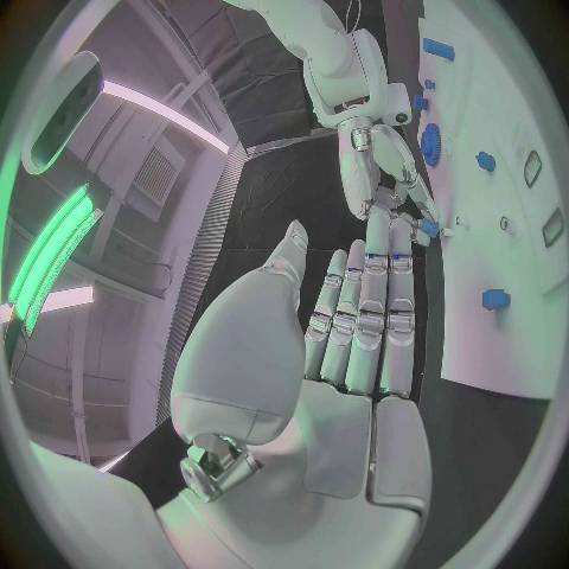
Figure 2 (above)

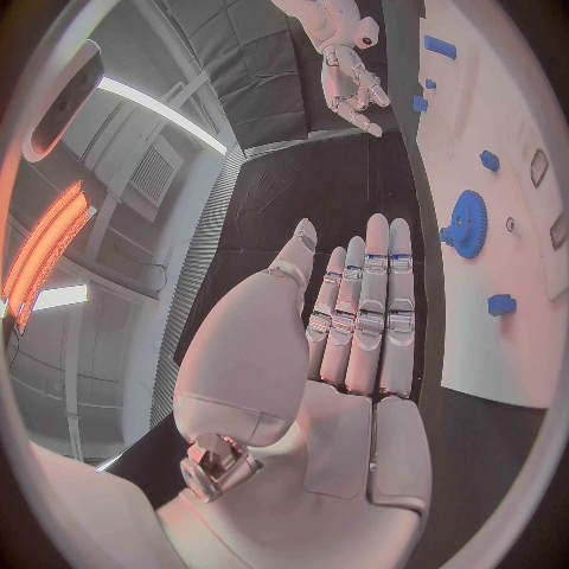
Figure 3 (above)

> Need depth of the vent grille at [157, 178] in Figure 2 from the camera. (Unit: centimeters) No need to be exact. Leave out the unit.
148
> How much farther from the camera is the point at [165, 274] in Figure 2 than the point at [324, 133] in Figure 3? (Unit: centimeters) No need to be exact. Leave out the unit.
58
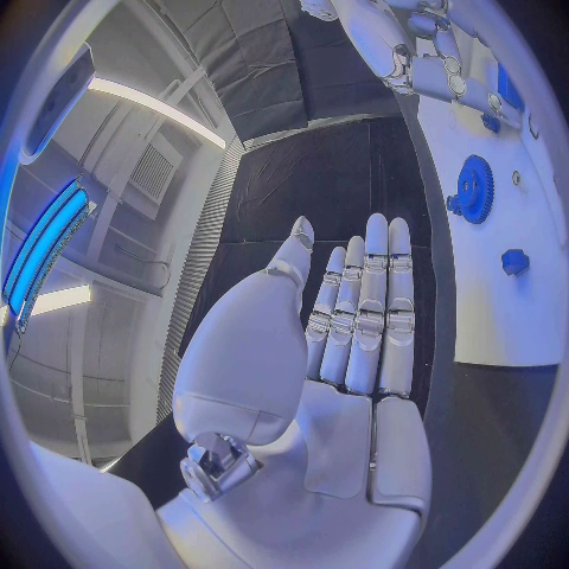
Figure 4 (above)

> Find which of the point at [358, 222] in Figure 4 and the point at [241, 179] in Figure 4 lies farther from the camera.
point at [241, 179] in Figure 4
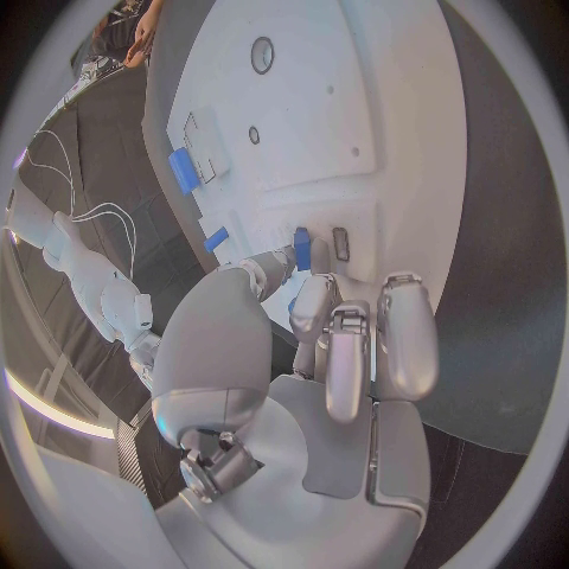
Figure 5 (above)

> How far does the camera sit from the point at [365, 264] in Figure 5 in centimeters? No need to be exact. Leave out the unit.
11
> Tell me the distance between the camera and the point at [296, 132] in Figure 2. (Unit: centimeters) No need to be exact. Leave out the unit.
101
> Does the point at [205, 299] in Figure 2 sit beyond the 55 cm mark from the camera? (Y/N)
Y
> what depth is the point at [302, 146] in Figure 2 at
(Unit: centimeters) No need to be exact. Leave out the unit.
104
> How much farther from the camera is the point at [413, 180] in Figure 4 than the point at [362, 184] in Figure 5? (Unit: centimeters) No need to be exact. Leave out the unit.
52
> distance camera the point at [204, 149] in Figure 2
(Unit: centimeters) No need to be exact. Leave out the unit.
194
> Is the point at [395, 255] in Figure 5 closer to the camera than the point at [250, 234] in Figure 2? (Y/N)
Y
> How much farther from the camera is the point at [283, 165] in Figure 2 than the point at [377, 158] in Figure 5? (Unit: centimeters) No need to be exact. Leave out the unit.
101
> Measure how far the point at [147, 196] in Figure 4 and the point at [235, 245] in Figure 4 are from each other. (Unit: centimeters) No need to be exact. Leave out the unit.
156
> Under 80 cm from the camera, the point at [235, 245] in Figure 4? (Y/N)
N
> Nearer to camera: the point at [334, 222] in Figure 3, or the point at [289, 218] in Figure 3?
point at [334, 222] in Figure 3
